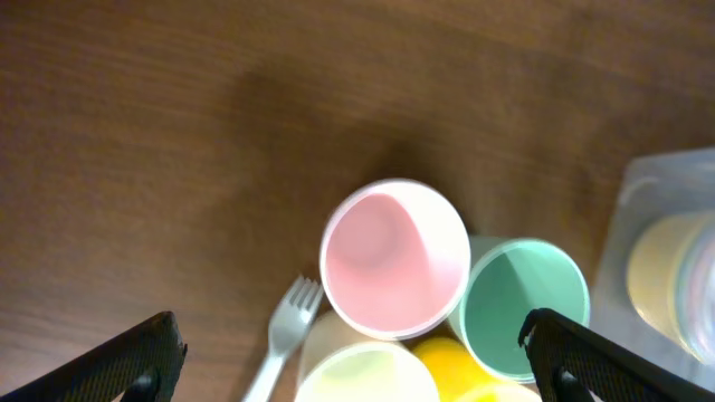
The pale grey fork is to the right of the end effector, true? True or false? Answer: false
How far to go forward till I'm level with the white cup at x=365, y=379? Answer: 9.7cm
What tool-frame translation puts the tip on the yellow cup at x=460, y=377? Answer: 5.9cm right, 10.8cm down and 7.0cm forward
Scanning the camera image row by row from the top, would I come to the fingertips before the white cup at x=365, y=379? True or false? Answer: true
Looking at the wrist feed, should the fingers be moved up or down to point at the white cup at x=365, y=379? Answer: down
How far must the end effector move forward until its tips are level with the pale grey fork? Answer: 12.0cm
